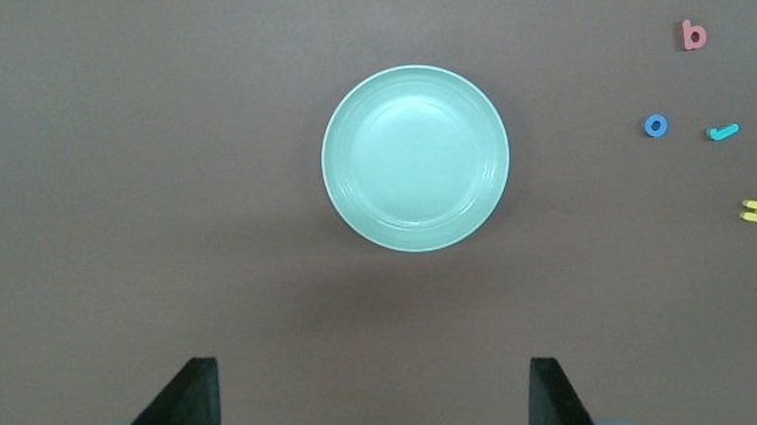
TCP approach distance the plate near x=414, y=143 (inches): 16.4
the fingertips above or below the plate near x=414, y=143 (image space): below
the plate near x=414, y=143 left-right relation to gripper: right
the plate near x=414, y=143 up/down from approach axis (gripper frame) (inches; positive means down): -2.1
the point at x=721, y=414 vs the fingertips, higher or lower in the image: lower
